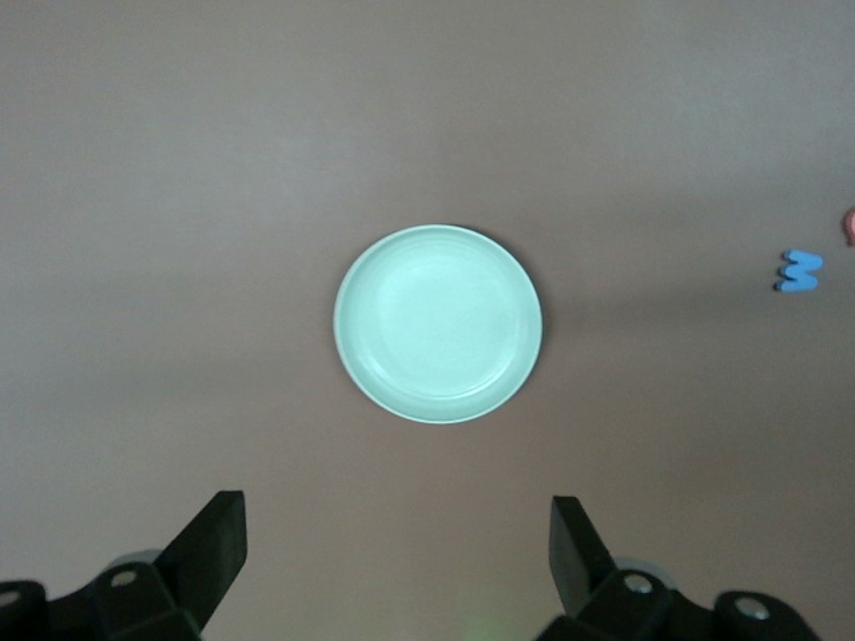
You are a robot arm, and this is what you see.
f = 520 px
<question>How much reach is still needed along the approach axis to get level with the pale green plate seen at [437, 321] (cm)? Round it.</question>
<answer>36 centimetres</answer>
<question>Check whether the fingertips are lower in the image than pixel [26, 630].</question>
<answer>no</answer>
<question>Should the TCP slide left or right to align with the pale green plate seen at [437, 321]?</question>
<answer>right</answer>
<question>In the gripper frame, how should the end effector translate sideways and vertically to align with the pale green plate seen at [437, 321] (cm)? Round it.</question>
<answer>right: 2 centimetres / up: 4 centimetres</answer>
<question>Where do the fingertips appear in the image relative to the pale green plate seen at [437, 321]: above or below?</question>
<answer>below</answer>
